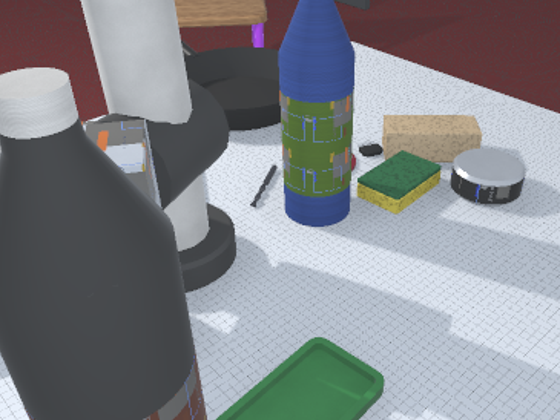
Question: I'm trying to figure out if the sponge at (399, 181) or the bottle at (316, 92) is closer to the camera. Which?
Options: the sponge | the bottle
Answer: the bottle

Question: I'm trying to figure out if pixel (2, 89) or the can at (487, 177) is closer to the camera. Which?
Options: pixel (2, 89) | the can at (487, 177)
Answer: pixel (2, 89)

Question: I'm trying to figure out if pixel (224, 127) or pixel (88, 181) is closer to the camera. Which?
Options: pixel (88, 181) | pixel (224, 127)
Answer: pixel (88, 181)

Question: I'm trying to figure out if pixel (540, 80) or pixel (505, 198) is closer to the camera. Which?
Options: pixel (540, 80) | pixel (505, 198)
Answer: pixel (505, 198)

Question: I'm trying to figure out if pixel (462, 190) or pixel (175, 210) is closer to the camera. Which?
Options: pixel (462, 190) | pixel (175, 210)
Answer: pixel (175, 210)

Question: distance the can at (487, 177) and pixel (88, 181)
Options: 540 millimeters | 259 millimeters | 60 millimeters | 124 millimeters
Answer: 540 millimeters

